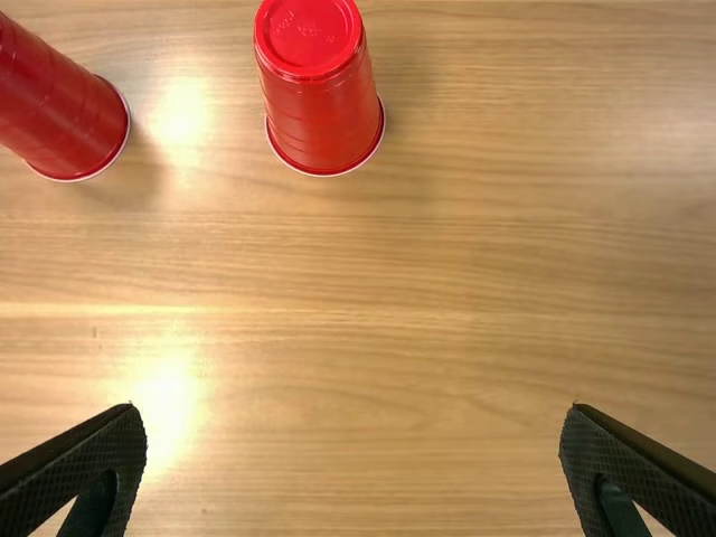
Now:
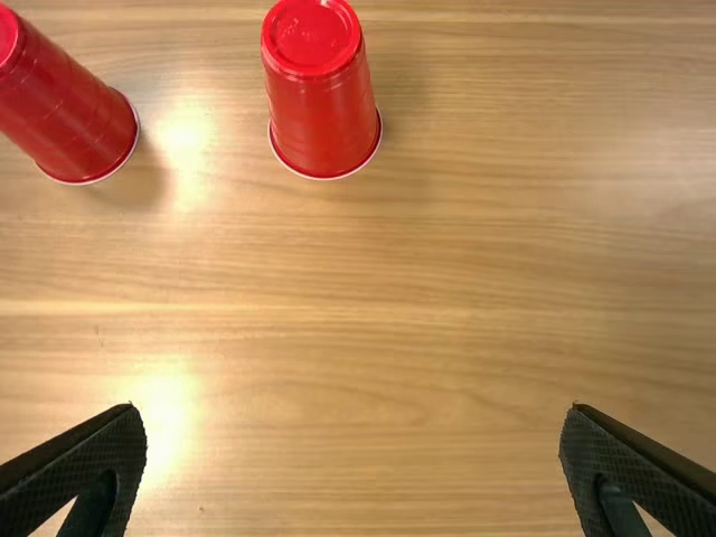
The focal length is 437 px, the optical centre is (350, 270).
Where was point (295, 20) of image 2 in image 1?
[291, 13]
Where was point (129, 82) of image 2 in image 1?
[117, 70]
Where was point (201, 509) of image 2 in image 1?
[204, 511]
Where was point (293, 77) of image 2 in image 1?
[289, 78]
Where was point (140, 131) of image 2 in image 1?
[131, 124]
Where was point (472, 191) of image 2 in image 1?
[479, 189]
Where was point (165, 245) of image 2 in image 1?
[160, 246]
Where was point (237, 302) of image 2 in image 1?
[236, 305]
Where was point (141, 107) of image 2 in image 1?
[132, 98]
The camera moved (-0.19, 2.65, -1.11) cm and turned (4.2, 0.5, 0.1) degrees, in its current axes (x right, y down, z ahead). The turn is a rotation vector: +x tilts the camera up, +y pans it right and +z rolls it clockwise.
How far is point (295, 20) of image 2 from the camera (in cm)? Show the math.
Same point in image 1: (291, 13)
Lens distortion: small
With the camera's turn undone = (291, 13) rotated by (-4.2, -0.5, -0.1) degrees = (289, 54)
Disparity in y = 54 − 20 = 34 px
Pixels from centre = 54 − 270 = -216 px
Depth = (focal length × move down − pixels from centre × move ahead) ÷ disparity = (437 × 2.65 − (-216) × (-1.11)) ÷ 34 = (1158.05 − 239.76) ÷ 34 = 918.29 ÷ 34 = 27.0 cm
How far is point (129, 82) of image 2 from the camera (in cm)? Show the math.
Same point in image 1: (117, 70)
Lens distortion: small
With the camera's turn undone = (117, 70) rotated by (-4.2, -0.5, -0.1) degrees = (119, 107)
Disparity in y = 107 − 82 = 25 px
Pixels from centre = 107 − 270 = -163 px
Depth = (focal length × move down − pixels from centre × move ahead) ÷ disparity = (437 × 2.65 − (-163) × (-1.11)) ÷ 25 = (1158.05 − 180.93) ÷ 25 = 977.12 ÷ 25 = 39.1 cm
